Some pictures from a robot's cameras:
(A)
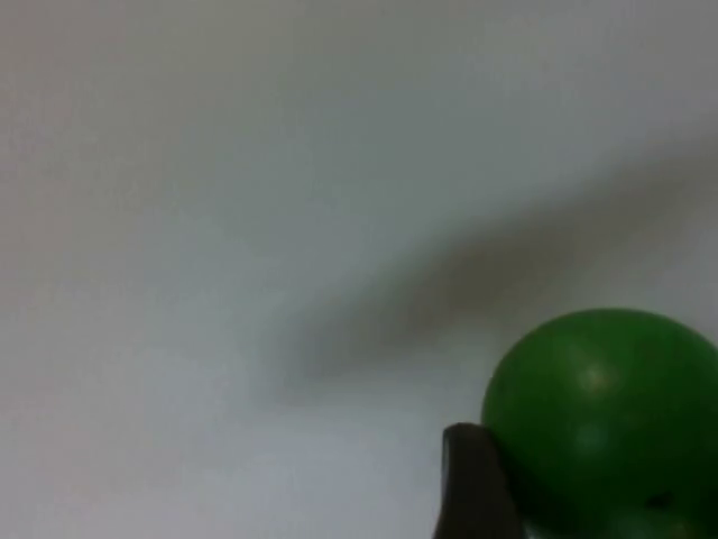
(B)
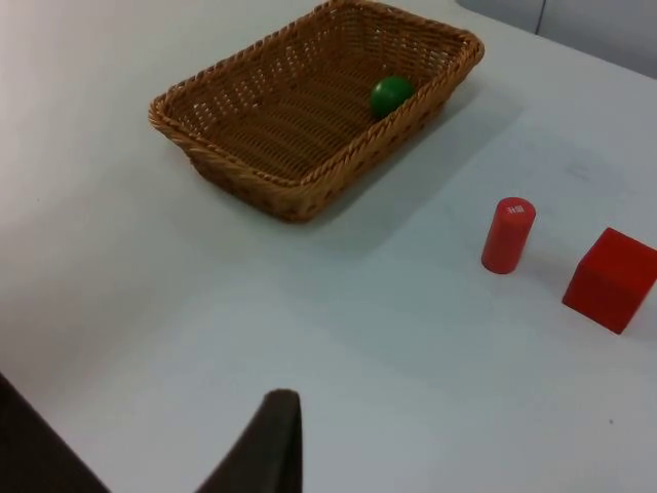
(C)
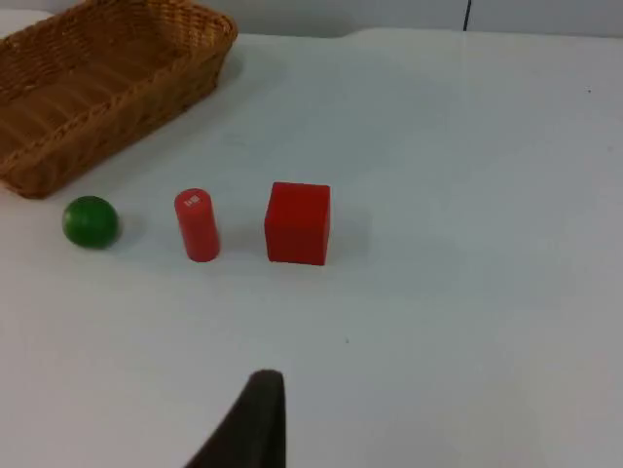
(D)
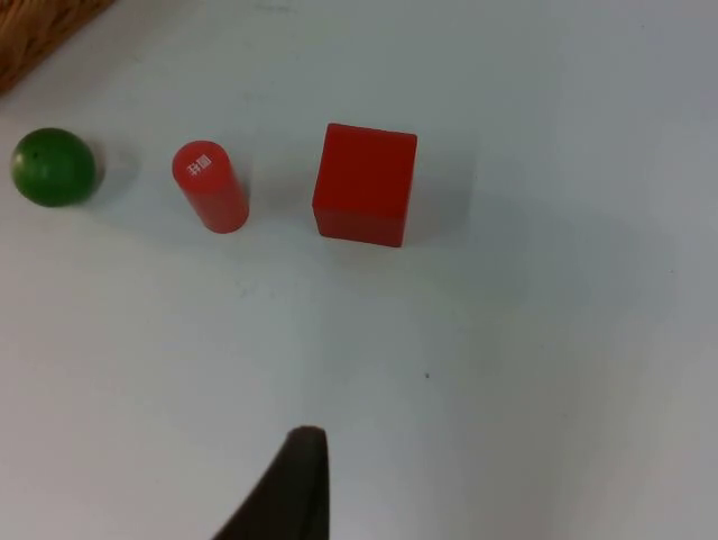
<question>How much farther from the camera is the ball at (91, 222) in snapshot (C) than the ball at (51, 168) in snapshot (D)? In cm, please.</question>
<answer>11.3 cm</answer>
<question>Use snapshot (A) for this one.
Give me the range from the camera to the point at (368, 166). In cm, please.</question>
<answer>13.5 cm</answer>
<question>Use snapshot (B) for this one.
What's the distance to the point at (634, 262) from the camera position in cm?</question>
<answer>44.7 cm</answer>
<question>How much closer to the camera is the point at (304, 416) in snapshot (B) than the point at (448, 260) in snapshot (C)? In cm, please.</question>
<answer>7.0 cm</answer>
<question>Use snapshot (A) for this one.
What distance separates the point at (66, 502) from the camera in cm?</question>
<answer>14.8 cm</answer>
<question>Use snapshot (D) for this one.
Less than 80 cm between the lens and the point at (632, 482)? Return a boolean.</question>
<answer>true</answer>
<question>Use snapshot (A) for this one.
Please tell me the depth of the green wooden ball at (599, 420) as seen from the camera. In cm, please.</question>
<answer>9.8 cm</answer>
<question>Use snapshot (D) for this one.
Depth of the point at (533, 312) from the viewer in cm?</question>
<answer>37.7 cm</answer>
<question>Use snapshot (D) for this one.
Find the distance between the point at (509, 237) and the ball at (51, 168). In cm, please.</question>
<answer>25.4 cm</answer>
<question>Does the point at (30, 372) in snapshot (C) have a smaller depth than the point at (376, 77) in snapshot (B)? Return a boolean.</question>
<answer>true</answer>
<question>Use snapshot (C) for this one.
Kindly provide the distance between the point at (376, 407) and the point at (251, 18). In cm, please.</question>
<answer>54.7 cm</answer>
